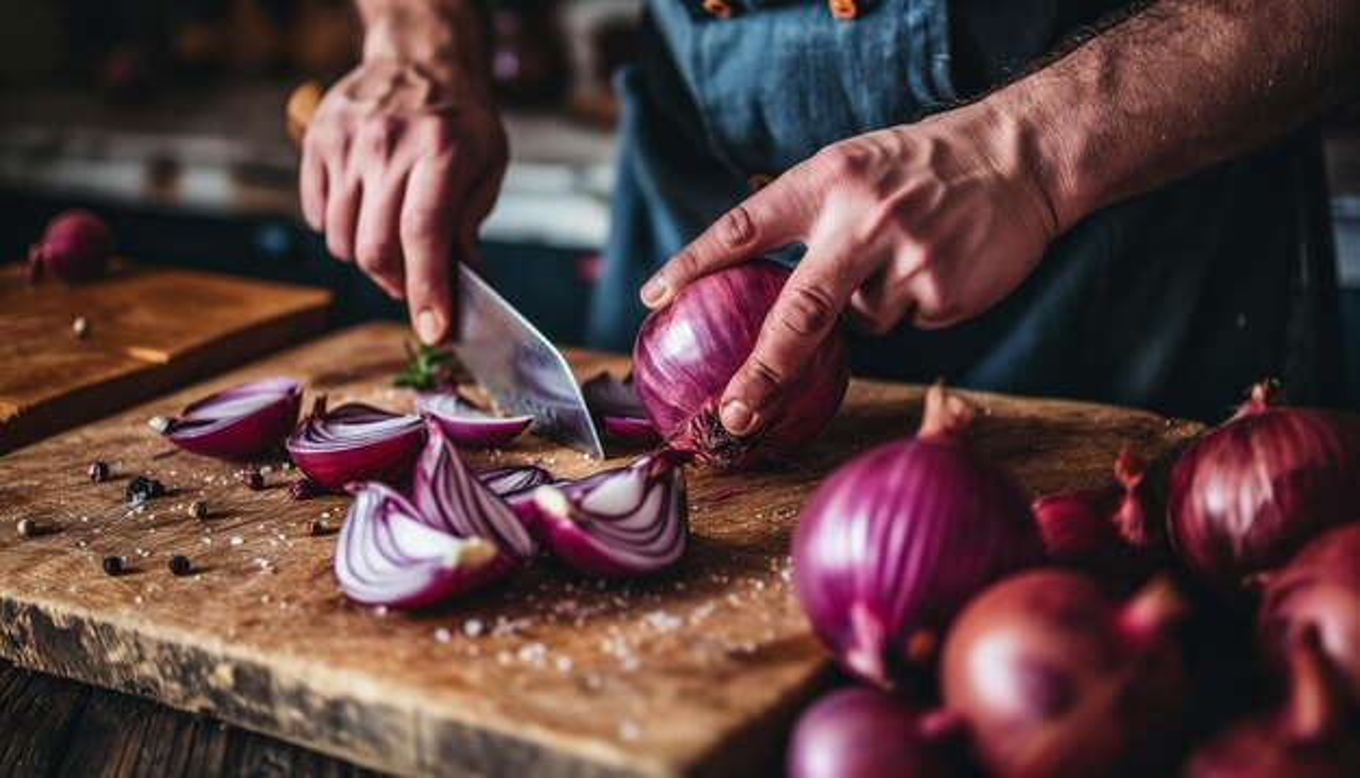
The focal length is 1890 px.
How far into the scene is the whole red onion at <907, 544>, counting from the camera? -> It's roughly 588 millimetres from the lens.
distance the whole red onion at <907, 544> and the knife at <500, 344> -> It comes to 347 millimetres.
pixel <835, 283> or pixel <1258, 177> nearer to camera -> Pixel <835, 283> is nearer.
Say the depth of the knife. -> 890 millimetres from the camera.
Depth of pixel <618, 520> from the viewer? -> About 692 millimetres from the camera.
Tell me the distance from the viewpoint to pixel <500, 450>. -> That's 846 millimetres.
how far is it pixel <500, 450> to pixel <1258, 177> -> My estimate is 414 millimetres.
